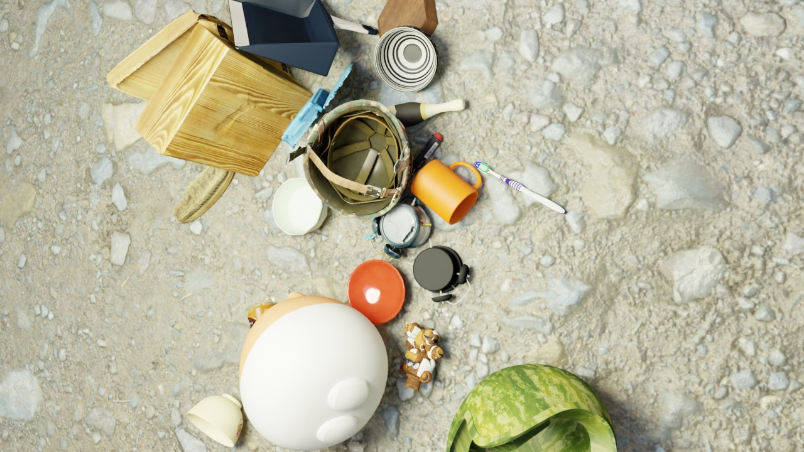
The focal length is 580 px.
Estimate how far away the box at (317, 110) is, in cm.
108.8
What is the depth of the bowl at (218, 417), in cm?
119.8
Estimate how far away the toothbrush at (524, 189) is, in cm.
102.2
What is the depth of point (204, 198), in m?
1.262
